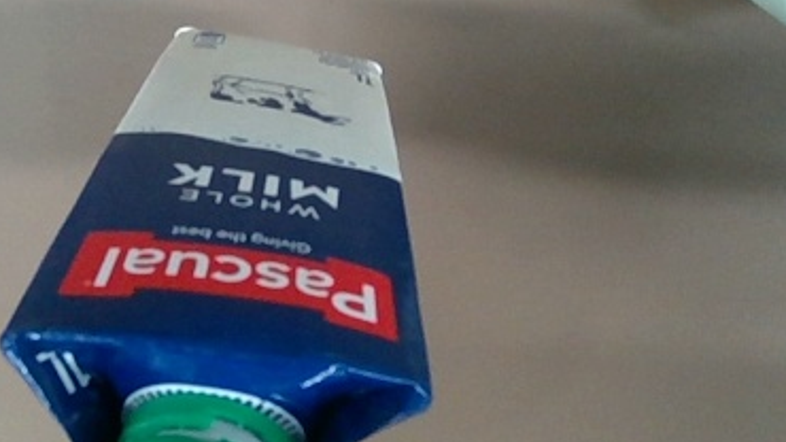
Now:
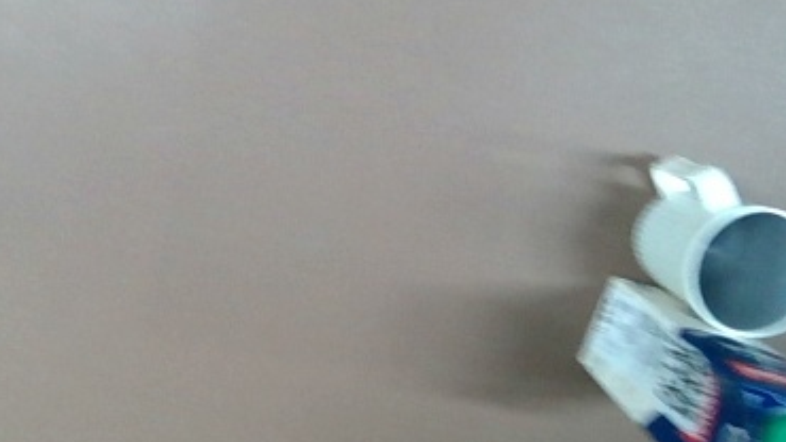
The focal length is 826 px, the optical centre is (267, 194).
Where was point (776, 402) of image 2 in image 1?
out of view
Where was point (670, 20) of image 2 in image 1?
out of view
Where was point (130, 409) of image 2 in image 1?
hidden
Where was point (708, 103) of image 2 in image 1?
out of view
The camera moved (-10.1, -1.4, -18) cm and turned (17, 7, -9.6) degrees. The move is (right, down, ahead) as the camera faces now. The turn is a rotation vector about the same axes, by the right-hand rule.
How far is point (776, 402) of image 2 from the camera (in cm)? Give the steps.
Same point in image 1: out of view, so can't triangulate
Depth ~ 42.1 cm
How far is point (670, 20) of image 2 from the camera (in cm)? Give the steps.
Same point in image 1: out of view, so can't triangulate
Depth ~ 58.0 cm
